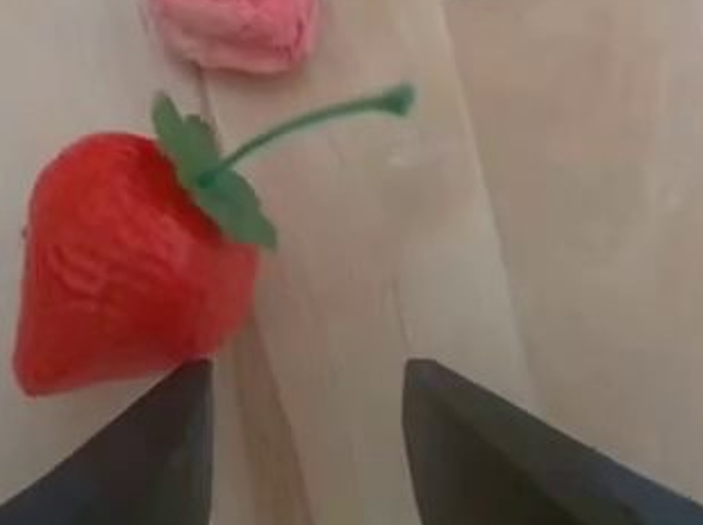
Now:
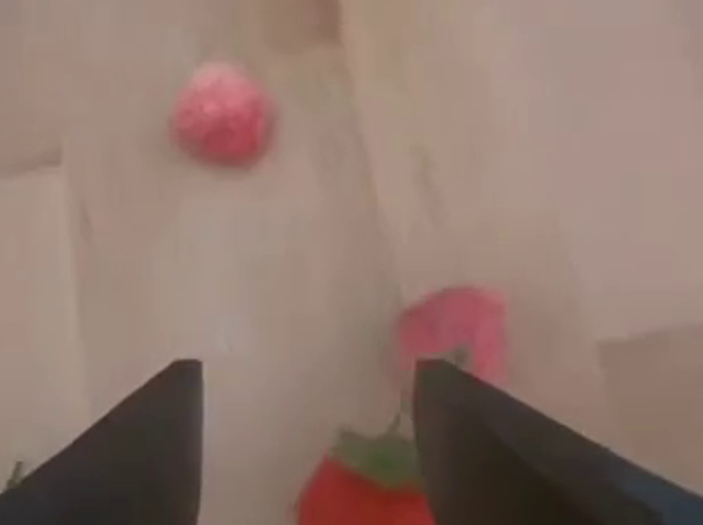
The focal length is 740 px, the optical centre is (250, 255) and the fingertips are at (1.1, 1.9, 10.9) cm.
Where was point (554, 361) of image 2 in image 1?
[386, 26]
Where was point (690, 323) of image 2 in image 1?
out of view
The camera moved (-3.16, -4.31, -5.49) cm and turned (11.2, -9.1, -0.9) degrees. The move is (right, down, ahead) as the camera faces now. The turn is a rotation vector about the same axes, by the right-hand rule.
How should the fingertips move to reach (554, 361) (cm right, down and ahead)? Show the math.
Match in image 1: (386, 26)
Lens distortion: small
With the camera's turn undone = (386, 26) rotated by (-11.2, 9.1, 0.9) degrees = (507, 174)
Disparity in y = 174 − 361 = -187 px
Pixels from centre = 174 − 255 = -81 px
Depth = (focal length × move down − pixels from centre × move ahead) ÷ disparity = (740 × (-4.31) − (-81) × (-5.49)) ÷ (-187) = (-3189.4 − 444.69) ÷ (-187) = -3634.09 ÷ (-187) = 19.4 cm
Right of the camera = (x − centre x) × depth ÷ focal length = (554 − 250) × 19.4 ÷ 740 = 8.0 cm
Down from the camera = (y − centre y) × depth ÷ focal length = (361 − 255) × 19.4 ÷ 740 = 2.8 cm
From the fingertips = (right, down, depth) − fingertips = (8.0, 2.8, 19.4) − (1.1, 1.9, 10.9) = (6.9, 0.9, 8.5) cm
If I closed now, would that point be between the fingertips? no
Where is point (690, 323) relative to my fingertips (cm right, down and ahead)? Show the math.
Match in image 1: out of view, so can't triangulate
Depth by eye ≈ 18.9 cm
Right of the camera ≈ 11.4 cm
Down from the camera ≈ 1.8 cm
From the fingertips = (right, down, depth) − fingertips = (11.4, 1.8, 18.9) − (1.1, 1.9, 10.9) = (10.3, -0.1, 8.0) cm
If I closed now, would that point be between the fingertips? no
